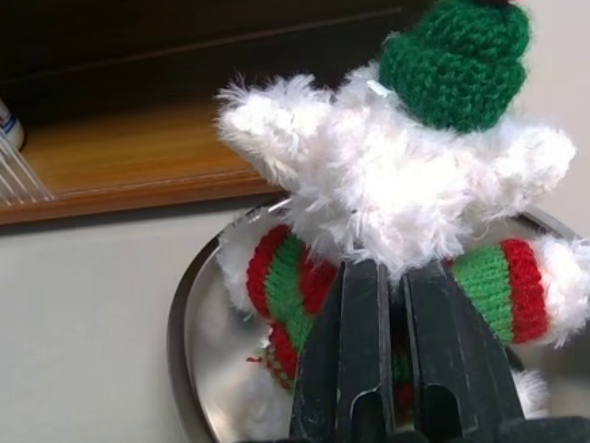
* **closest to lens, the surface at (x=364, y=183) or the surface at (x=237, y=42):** The surface at (x=364, y=183)
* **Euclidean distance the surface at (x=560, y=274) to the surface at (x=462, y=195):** 40mm
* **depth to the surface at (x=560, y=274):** 129mm
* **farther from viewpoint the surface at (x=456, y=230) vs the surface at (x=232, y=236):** The surface at (x=232, y=236)
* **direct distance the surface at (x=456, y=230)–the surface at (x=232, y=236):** 80mm
